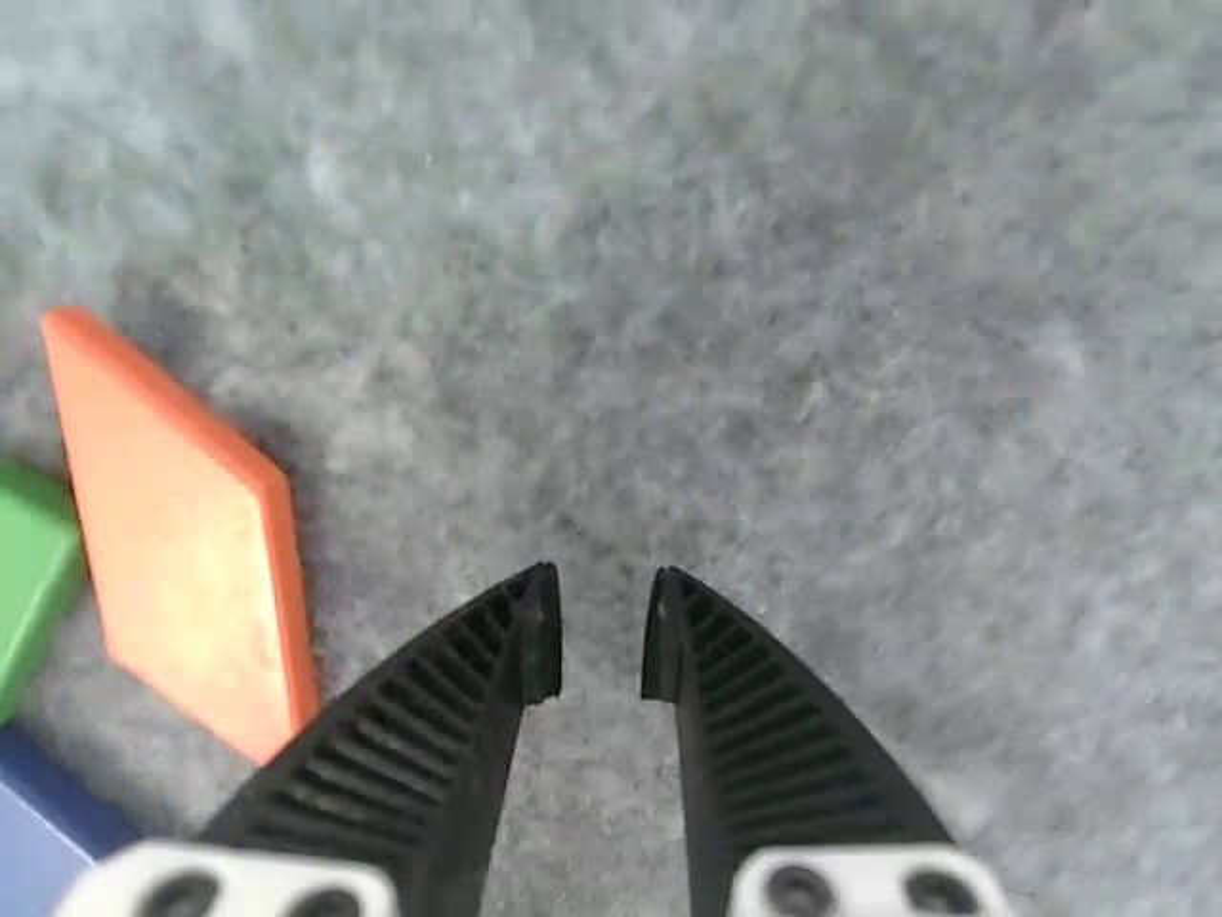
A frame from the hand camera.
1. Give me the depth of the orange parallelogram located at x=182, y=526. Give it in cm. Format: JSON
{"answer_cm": 11.4}
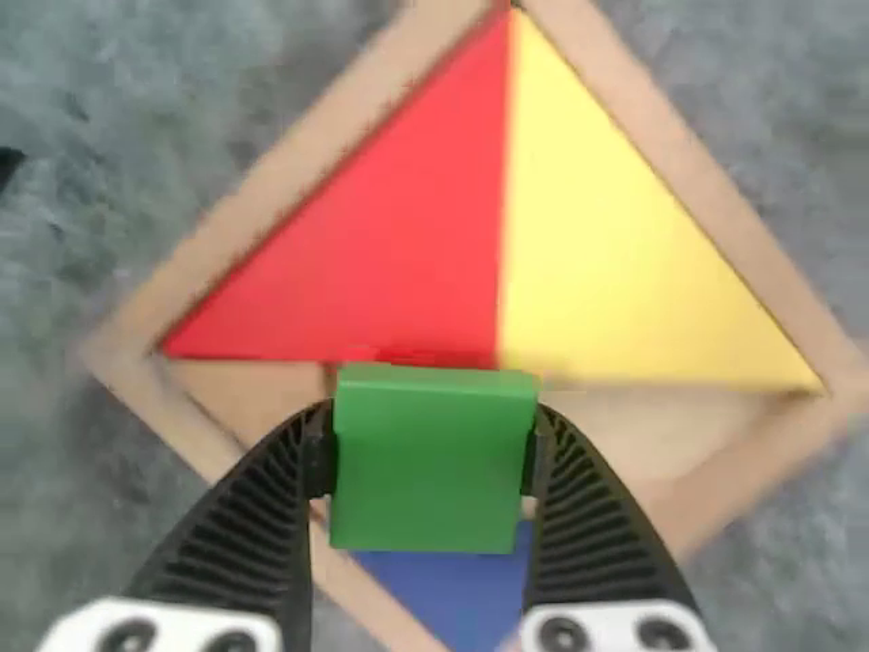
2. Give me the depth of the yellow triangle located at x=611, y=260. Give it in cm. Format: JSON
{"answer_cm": 12.7}
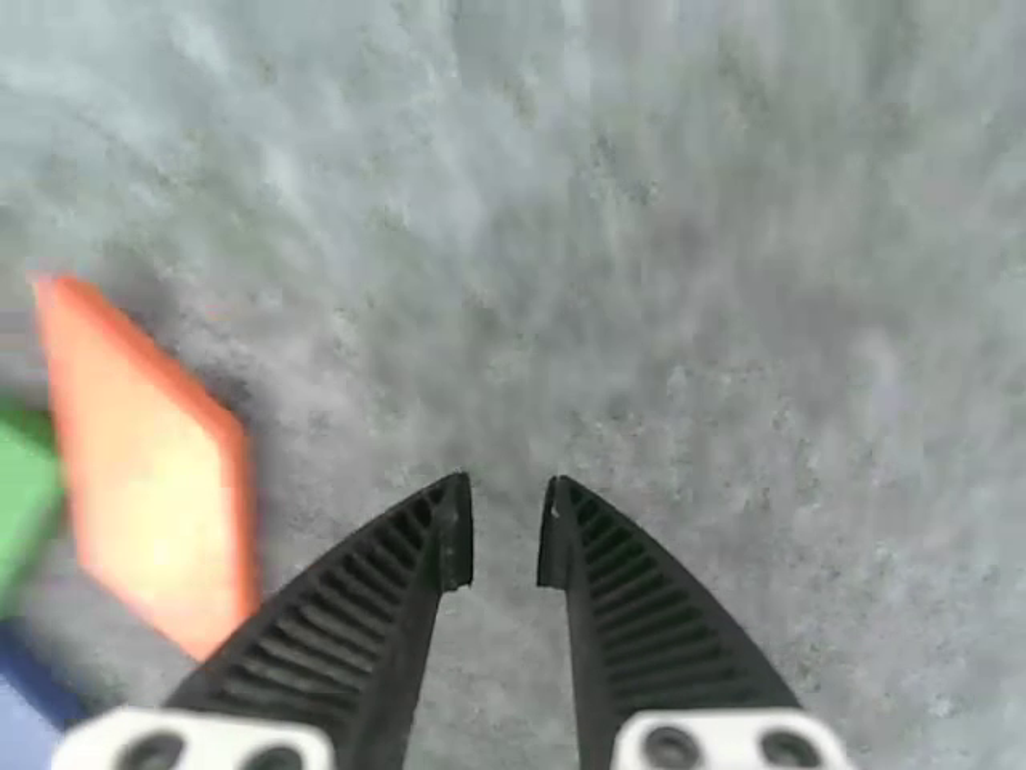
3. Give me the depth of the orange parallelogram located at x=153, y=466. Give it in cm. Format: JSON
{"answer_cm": 11.4}
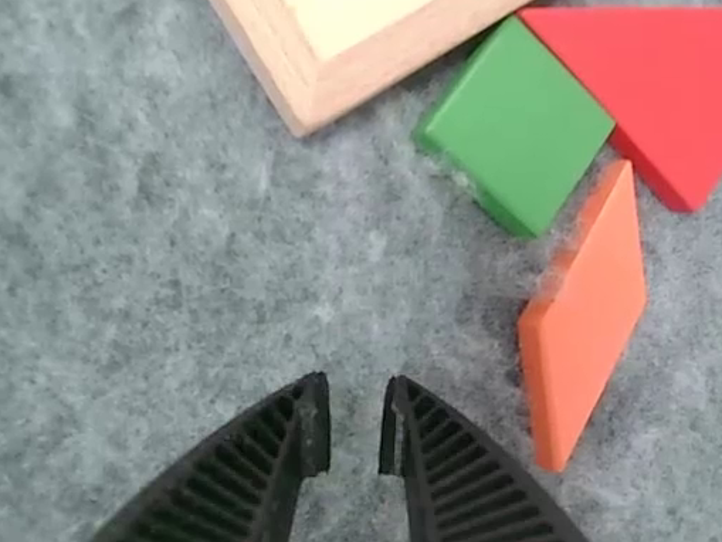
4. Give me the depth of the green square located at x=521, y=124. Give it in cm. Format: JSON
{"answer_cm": 13.3}
